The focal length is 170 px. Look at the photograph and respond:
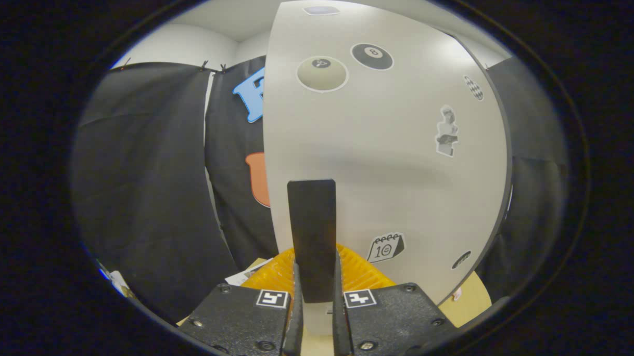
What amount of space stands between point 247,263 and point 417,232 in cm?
105.5

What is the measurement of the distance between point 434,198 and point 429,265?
4.85 inches

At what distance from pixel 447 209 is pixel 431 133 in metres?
0.11

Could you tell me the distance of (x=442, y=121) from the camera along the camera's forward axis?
0.15 meters

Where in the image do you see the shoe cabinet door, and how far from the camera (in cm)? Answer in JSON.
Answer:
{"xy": [394, 162], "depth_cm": 16.2}

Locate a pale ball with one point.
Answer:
(322, 74)

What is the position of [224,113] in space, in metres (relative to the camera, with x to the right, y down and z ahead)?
(-0.531, -0.439, 0.818)

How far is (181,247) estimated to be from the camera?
642 millimetres

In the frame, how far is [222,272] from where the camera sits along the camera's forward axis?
796mm

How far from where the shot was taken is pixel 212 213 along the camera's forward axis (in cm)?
82.6

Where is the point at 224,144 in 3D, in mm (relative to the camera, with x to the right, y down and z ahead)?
(-508, -215, 824)

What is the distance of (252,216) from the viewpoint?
2.705 ft

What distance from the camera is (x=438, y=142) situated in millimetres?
159

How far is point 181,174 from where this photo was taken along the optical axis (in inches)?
27.26

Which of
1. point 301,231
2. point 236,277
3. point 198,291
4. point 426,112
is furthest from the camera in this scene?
point 198,291

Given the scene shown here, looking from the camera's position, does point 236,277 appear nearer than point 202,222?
Yes

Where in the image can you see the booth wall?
(149, 189)

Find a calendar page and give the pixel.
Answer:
(385, 247)

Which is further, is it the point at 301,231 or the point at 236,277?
the point at 236,277

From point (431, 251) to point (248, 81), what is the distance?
3.683ft

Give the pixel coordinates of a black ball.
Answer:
(372, 56)

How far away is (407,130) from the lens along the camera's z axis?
0.16 meters
